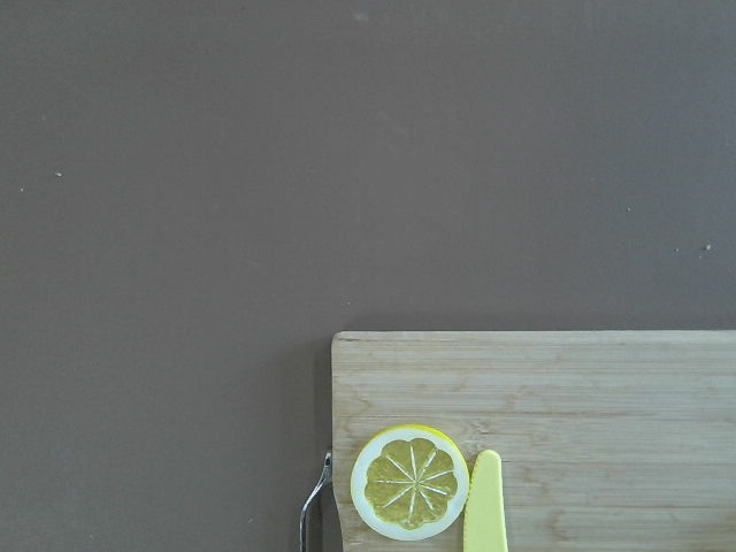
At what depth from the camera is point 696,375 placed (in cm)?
26.0

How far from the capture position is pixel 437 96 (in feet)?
0.891

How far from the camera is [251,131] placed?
27.7cm

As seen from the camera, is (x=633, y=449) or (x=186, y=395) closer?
(x=633, y=449)

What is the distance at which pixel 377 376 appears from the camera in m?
0.265

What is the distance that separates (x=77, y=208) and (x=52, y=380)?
9.5cm

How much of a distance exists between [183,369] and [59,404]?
2.85 inches

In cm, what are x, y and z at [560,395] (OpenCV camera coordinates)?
(9.5, 5.7, 26.3)

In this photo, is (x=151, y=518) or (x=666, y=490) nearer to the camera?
(x=666, y=490)

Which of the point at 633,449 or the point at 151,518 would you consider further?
the point at 151,518

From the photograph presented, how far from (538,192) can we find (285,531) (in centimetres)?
22.7

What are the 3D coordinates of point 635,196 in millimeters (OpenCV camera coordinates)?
(137, -42, 272)

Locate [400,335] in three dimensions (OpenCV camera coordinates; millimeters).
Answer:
(16, 28, 267)

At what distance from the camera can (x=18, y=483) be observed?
0.971 feet

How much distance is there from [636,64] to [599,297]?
4.65 inches

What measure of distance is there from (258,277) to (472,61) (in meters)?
0.156

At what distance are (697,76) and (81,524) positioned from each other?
1.328 feet

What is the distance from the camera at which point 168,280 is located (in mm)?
284

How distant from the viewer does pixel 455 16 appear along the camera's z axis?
268 millimetres

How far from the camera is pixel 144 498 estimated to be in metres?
0.294

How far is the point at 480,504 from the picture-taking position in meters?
0.263
